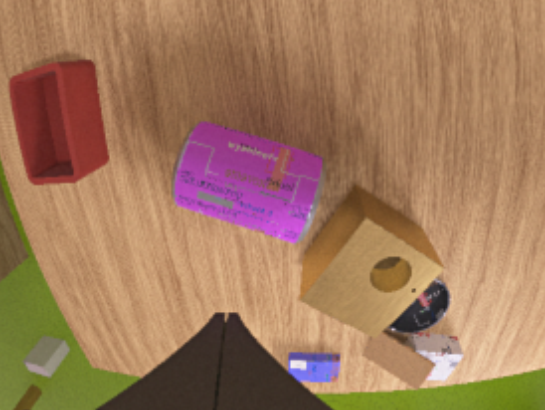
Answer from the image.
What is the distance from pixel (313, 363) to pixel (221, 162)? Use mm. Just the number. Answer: 283
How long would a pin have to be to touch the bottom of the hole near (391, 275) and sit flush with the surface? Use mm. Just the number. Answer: 33
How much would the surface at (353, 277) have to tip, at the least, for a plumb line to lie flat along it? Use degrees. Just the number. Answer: 90
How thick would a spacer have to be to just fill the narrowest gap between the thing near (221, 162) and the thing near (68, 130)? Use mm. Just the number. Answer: 98
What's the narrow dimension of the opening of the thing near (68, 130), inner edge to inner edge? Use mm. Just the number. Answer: 62
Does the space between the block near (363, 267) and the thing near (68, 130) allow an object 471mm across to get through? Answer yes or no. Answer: no
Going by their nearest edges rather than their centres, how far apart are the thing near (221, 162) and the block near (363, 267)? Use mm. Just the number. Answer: 24
